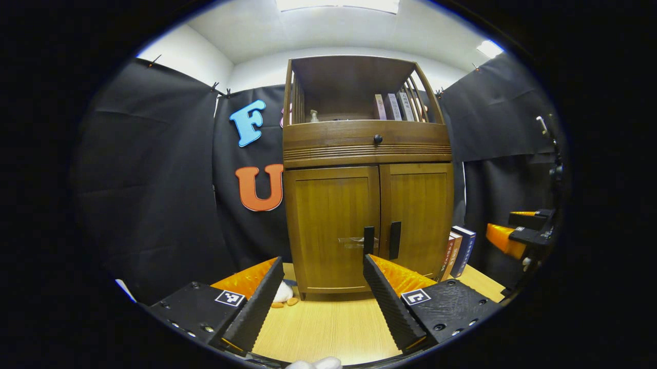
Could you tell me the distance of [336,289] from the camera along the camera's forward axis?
1.560 ft

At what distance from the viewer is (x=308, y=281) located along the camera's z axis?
1.564ft

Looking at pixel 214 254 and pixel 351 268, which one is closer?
pixel 351 268

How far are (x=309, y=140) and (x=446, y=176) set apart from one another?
0.440m

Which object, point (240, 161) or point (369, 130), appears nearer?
point (369, 130)

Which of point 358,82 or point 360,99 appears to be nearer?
point 358,82

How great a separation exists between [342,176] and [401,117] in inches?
19.14

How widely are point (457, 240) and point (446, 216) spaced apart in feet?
0.578

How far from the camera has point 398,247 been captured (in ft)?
1.431

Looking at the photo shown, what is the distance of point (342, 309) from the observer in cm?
44.0

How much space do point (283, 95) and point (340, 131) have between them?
717mm

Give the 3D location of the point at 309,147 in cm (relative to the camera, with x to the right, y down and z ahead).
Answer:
(-4.4, -12.4, 44.1)

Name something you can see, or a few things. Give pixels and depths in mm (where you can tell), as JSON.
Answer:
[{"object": "small bottle", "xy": [313, 116], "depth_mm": 749}, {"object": "pale tabletop", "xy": [329, 328]}]

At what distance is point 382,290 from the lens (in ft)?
0.301

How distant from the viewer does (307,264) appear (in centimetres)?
46.8

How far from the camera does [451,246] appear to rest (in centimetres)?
44.8

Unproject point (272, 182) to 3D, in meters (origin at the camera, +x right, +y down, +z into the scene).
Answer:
(-0.297, -0.027, 0.883)

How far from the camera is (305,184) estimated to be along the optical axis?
1.462ft
